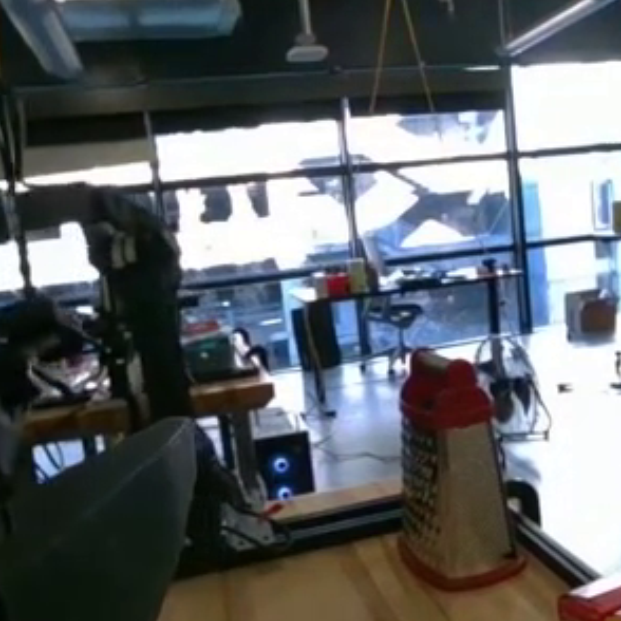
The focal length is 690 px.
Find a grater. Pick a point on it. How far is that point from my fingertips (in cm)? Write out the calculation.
Where the fingertips would meet: pixel (431, 451), depth ≈ 10.9 cm
Grater: pixel (455, 478), depth ≈ 72.9 cm
Ahead = object depth − fingertip depth = 72.9 − 10.9 = 62.0 cm
Right of the fingertips ≈ 8.5 cm
Down from the fingertips ≈ 13.4 cm
Total distance = √(ahead² + right² + down²) = √(62.0² + 8.5² + 13.4²) = 64.0 cm
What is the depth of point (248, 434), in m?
1.95
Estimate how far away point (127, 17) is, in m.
4.15
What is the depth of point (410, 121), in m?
4.91
